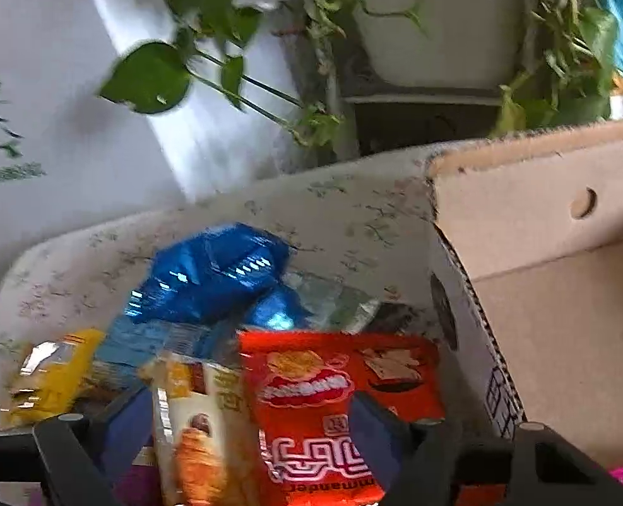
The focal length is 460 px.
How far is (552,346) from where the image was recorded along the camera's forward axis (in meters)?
0.210

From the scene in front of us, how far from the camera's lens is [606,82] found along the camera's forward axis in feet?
0.970

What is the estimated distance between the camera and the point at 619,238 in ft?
0.804

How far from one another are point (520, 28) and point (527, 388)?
1.407 ft

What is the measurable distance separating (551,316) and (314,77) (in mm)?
446

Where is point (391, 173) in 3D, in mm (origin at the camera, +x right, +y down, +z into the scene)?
(64, -63, 366)

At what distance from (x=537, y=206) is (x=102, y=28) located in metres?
0.293

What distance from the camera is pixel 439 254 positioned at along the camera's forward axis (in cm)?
20.4

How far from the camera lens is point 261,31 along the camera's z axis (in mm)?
495

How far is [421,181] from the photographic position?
353mm

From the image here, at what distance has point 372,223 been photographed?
1.066 ft

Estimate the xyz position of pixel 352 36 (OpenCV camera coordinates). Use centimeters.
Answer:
(5.9, -28.0, 56.2)

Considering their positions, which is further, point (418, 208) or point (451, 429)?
point (418, 208)

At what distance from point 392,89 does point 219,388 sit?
486 millimetres

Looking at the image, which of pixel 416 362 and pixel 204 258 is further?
pixel 204 258

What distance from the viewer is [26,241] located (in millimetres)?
513

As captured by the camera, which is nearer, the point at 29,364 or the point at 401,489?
the point at 401,489
